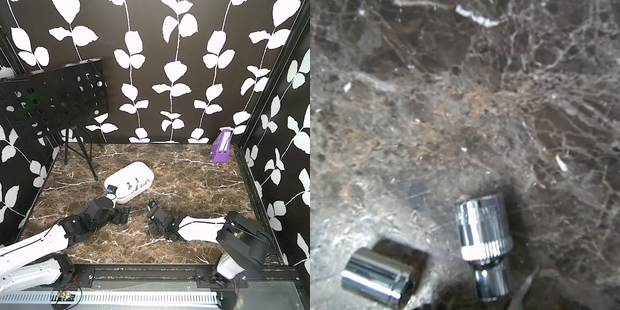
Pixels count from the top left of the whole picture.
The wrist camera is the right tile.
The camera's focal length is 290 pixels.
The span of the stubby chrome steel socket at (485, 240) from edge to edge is 0.7 inches.
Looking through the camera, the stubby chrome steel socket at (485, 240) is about 3.6 inches away.
